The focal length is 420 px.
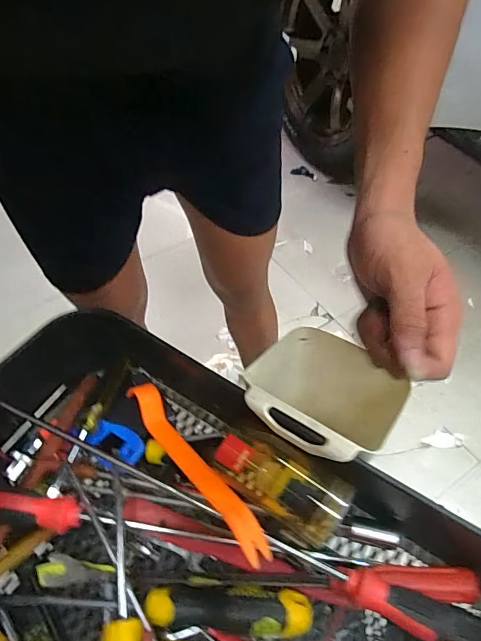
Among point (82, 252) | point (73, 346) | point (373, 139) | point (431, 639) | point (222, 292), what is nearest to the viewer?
point (431, 639)

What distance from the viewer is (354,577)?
0.256 meters

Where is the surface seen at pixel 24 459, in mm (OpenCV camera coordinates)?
(-182, 119, 356)

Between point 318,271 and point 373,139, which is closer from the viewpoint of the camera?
point 373,139

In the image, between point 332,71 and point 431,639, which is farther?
point 332,71

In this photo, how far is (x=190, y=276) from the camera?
4.971ft

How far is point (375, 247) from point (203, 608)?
0.268 metres

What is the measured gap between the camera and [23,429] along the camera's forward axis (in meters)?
0.367

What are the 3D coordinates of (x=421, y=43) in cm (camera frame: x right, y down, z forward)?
(13.7, -20.5, 33.5)

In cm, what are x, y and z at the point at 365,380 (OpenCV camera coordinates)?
(11.2, 5.5, 36.5)

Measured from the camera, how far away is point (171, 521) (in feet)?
1.057

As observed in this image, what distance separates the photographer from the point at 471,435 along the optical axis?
112.9 cm

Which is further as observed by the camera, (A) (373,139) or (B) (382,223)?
(A) (373,139)

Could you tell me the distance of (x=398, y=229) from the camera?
27.8 centimetres

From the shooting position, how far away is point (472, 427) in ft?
3.794

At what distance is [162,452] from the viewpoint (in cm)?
34.7

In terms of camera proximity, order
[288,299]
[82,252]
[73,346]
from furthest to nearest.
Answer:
[288,299]
[82,252]
[73,346]

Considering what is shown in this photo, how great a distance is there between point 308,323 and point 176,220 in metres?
0.574

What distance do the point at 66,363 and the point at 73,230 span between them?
242 millimetres

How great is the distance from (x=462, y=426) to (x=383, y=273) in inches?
44.83

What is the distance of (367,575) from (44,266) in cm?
57.8

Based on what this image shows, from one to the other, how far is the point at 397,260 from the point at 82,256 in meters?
0.460

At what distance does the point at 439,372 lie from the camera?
0.850 ft
